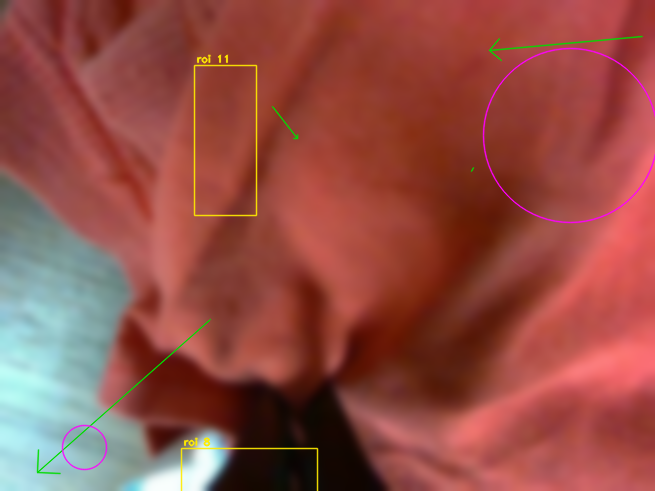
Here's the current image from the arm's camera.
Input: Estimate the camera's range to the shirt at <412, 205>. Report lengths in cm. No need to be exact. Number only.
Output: 9
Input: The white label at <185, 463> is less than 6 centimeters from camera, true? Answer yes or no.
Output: No.
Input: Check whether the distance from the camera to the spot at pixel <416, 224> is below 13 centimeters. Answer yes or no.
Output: Yes.
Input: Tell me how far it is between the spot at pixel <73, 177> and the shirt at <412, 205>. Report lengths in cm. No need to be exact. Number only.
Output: 7
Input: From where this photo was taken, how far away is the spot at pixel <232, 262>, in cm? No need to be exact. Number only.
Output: 9
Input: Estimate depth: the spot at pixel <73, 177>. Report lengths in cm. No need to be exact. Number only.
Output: 9
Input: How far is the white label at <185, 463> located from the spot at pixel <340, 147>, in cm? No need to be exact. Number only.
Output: 8
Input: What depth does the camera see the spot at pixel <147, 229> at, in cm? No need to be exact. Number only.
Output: 10
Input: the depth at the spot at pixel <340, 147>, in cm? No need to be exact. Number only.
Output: 8
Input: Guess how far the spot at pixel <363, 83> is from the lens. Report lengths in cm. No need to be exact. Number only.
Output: 8
